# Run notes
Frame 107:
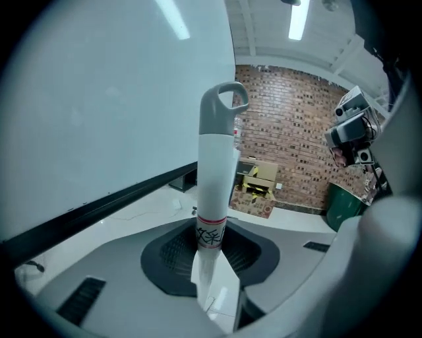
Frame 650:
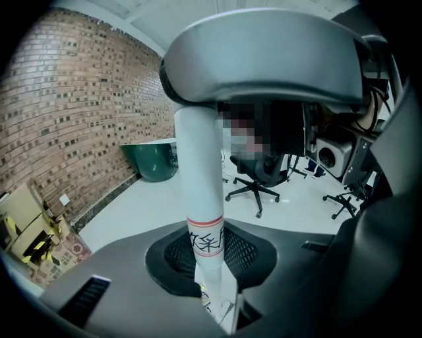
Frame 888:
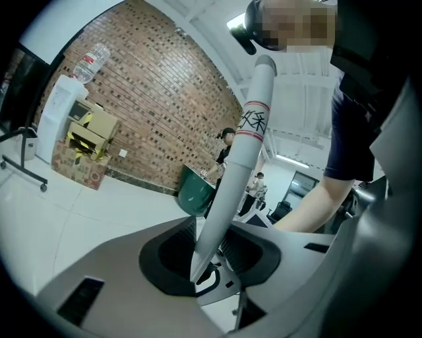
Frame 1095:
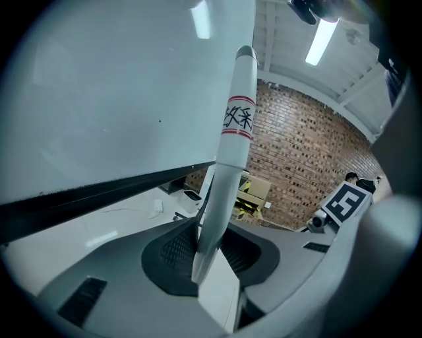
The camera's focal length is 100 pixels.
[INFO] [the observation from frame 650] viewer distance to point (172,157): 1.5 m.
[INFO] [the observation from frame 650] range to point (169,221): 0.9 m.
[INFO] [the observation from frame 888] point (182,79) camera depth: 1.2 m.
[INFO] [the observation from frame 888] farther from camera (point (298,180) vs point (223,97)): Point (298,180).
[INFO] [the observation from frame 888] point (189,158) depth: 1.8 m.
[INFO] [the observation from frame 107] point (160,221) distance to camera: 1.0 m.
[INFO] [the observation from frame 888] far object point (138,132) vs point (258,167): Point (258,167).
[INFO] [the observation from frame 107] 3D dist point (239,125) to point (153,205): 1.6 m.
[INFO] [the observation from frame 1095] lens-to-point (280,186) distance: 1.4 m.
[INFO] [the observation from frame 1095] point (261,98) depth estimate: 1.4 m.
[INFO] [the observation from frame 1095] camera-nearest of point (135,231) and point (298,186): Point (135,231).
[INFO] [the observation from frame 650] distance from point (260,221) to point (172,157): 1.4 m.
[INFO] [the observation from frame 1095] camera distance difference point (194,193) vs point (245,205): 0.3 m.
